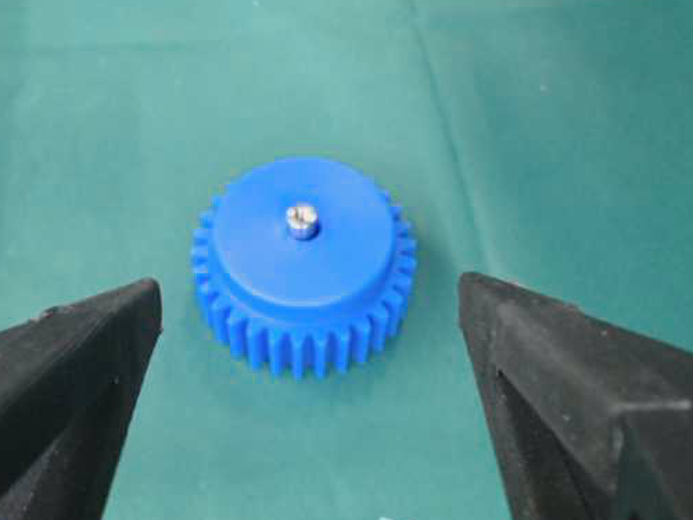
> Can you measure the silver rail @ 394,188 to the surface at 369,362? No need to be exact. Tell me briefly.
This photo doesn't show any silver rail.
> How far does the shaft lie from the point of view of this shot? No need to be exact. Tell me briefly.
Roughly 35cm from the viewpoint.
